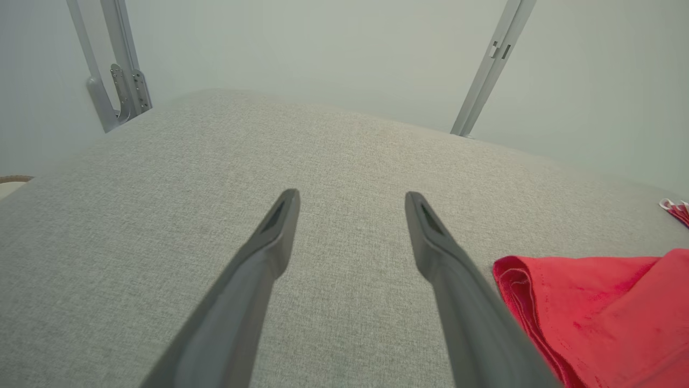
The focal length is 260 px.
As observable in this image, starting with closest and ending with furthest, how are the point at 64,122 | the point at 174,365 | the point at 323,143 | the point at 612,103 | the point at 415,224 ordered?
the point at 174,365, the point at 415,224, the point at 323,143, the point at 64,122, the point at 612,103

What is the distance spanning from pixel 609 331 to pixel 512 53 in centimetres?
67.7

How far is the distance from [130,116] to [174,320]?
0.860 metres

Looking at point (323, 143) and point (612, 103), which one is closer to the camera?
point (323, 143)

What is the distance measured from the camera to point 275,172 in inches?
10.98

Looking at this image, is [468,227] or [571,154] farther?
[571,154]

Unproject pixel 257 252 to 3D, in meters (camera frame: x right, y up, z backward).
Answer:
(-0.025, -0.019, -0.075)

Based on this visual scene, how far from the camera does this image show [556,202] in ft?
1.064

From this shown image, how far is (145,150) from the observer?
11.04 inches

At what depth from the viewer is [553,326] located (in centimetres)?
18.3

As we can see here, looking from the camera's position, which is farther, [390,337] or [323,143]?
[323,143]

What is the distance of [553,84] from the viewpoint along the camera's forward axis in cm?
67.8

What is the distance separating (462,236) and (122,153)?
1.176 ft

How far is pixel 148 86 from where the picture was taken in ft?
2.511

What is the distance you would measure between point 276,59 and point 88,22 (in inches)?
17.59

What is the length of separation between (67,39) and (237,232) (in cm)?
71.2

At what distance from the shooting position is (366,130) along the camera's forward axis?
1.302ft

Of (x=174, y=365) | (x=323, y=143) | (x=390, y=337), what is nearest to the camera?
(x=174, y=365)

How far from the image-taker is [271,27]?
0.649 metres

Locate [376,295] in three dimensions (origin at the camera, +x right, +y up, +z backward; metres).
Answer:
(0.024, -0.082, -0.195)

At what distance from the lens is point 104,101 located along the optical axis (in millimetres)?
663

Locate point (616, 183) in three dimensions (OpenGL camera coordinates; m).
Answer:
(0.462, 0.001, -0.429)

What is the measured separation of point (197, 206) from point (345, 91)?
584 millimetres
